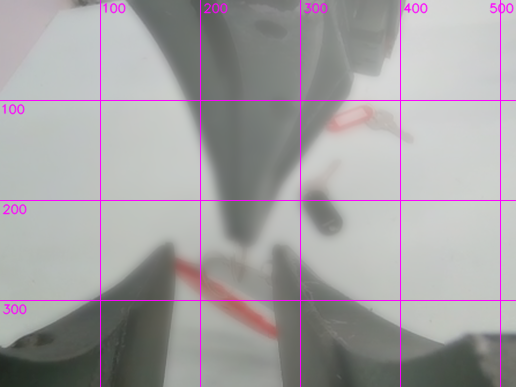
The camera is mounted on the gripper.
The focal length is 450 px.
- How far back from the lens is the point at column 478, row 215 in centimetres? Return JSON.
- {"result_cm": 36.7}
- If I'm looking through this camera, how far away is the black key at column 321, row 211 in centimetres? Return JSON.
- {"result_cm": 39.5}
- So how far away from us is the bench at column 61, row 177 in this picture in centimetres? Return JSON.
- {"result_cm": 50.8}
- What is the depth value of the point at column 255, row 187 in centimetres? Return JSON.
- {"result_cm": 16.2}
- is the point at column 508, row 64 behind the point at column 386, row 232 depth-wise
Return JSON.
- {"result": true}
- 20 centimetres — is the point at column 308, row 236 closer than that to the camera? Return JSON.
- {"result": false}
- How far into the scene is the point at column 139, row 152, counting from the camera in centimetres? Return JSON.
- {"result_cm": 50.5}
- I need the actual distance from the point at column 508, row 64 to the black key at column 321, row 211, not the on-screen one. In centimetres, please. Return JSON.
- {"result_cm": 24.7}
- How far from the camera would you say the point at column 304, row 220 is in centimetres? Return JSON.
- {"result_cm": 39.9}
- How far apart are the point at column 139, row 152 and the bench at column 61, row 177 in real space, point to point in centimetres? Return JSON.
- {"result_cm": 9.7}
